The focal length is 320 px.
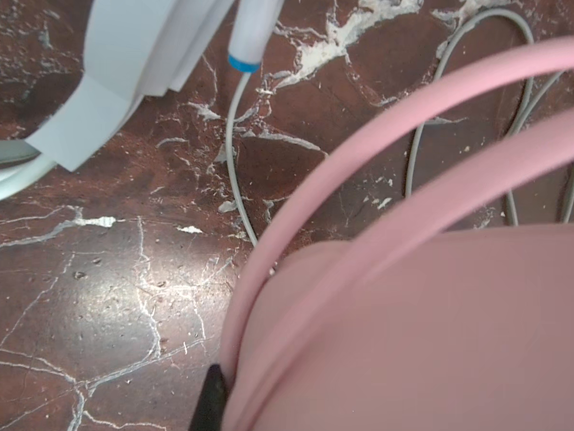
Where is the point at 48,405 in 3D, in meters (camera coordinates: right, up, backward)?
(-0.150, -0.112, -0.187)

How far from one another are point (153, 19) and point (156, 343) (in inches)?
7.40

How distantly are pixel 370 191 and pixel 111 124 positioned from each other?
0.183m

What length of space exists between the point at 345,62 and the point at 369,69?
18mm

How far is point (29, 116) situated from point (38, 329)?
0.115 m

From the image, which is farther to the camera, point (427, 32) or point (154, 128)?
point (427, 32)

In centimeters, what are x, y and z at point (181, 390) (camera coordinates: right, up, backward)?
(-7.6, -11.5, -22.5)

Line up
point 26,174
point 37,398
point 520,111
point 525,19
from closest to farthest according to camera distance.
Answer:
point 26,174
point 37,398
point 525,19
point 520,111

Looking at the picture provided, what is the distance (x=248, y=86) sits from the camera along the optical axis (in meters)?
0.184

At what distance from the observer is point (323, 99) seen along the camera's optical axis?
207 mm

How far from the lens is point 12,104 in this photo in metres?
0.136

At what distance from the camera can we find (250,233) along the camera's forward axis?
8.24 inches

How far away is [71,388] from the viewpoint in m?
0.190

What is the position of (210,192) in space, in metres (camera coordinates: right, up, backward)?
(-0.048, 0.014, -0.193)

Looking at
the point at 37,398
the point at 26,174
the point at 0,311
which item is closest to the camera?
the point at 26,174

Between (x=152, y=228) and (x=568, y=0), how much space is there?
1.104 ft

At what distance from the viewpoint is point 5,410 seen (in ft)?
0.579

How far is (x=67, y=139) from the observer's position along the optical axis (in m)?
0.107

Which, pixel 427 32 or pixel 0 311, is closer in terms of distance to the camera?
pixel 0 311

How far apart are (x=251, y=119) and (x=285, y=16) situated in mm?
57

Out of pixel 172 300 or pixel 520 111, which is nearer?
pixel 172 300

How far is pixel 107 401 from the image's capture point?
8.02 inches

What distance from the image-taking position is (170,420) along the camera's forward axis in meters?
0.229
